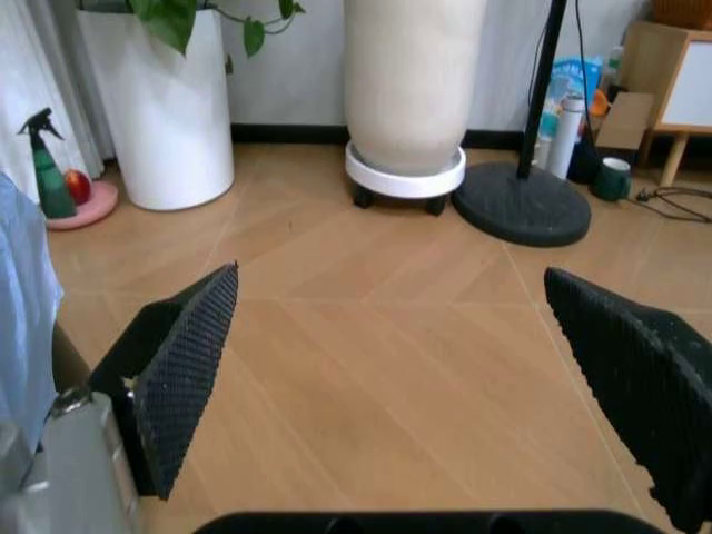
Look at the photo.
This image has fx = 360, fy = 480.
Q: What's the z-distance of the spot at (433, 265) from the camera? [cm] Format: JSON
A: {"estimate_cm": 96.2}
Q: So how far is the spot at (515, 39) from the spot at (457, 355)? [cm] Format: JSON
A: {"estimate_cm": 112.1}
Q: The spot at (515, 39) or the spot at (145, 98): which one is nearer the camera? Format: JSON
A: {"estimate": "spot at (145, 98)"}
Q: What's the depth of the spot at (531, 71) in this frame? [cm] Format: JSON
A: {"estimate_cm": 144.3}
